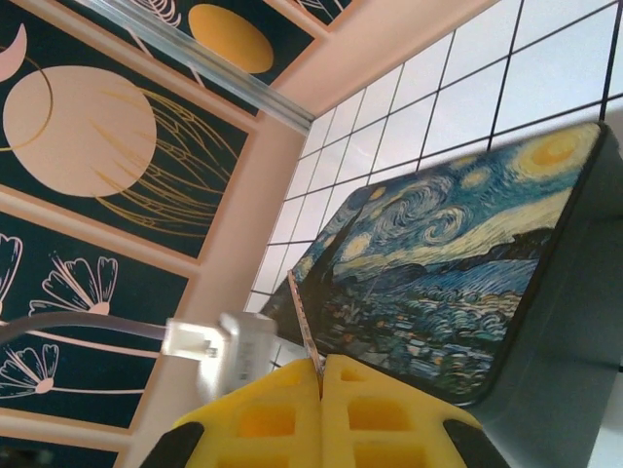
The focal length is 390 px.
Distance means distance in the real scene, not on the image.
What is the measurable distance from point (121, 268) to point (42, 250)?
0.439 feet

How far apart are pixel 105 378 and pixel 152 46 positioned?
669 millimetres

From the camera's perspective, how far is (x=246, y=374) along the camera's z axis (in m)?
0.207

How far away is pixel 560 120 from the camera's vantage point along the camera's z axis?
324mm

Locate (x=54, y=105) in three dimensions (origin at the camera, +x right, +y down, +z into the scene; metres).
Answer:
(-0.475, -0.244, 0.703)

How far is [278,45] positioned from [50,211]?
52.3 centimetres

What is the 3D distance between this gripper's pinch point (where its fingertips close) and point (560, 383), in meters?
0.159

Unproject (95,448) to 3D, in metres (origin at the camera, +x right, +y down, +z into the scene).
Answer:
(-0.400, 0.391, 0.707)

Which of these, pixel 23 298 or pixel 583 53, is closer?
pixel 583 53

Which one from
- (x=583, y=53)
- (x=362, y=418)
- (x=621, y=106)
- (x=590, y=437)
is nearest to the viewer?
(x=362, y=418)

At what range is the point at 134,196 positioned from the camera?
30.06 inches

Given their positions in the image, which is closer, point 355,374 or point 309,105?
point 355,374

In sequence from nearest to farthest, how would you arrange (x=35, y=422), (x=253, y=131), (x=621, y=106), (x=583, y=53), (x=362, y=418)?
(x=362, y=418)
(x=621, y=106)
(x=583, y=53)
(x=35, y=422)
(x=253, y=131)

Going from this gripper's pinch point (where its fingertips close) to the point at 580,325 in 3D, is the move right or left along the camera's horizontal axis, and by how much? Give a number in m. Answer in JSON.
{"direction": "right", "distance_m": 0.136}

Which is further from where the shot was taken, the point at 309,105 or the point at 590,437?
the point at 309,105

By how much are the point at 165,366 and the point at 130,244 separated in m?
0.254

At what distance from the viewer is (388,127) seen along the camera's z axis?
567mm

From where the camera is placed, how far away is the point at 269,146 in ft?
2.962

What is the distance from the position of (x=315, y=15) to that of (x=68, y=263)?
620 millimetres

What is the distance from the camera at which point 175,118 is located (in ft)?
2.649

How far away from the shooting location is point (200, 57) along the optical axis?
2.676ft

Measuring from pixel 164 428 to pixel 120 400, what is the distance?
10.8 cm

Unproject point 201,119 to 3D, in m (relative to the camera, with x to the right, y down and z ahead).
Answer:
(-0.239, -0.257, 0.833)

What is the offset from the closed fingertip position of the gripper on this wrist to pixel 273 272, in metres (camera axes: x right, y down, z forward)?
(-0.074, 0.030, 0.631)

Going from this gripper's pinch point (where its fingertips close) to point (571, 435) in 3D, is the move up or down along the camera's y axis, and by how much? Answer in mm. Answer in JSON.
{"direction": "down", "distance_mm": 68}

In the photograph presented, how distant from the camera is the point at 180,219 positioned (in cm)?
80.2

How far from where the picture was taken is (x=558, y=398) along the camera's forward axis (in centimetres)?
18.8
